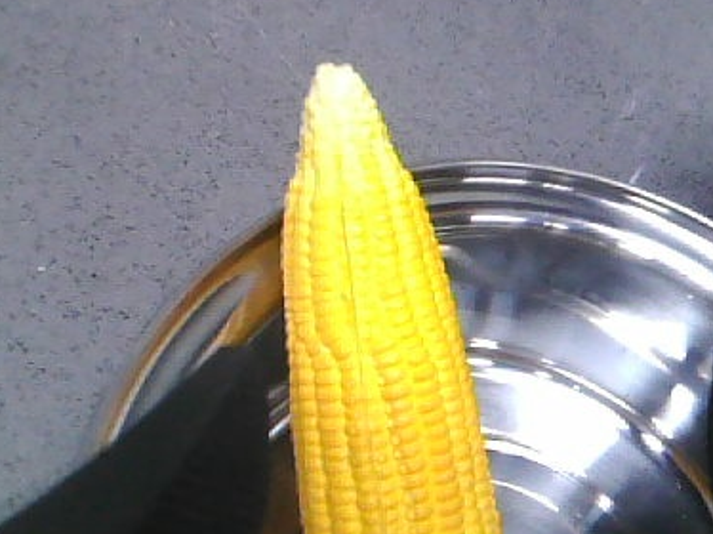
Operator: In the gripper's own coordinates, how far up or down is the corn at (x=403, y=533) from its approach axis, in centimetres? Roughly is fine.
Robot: The up/down move of the end effector in its own frame that lines it up with the corn at (x=403, y=533) is 10 centimetres down.
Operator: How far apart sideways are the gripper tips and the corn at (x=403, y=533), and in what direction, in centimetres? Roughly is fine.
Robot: 2 centimetres to the left to line up with the corn at (x=403, y=533).
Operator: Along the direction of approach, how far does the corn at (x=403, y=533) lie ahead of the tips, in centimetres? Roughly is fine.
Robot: 8 centimetres.
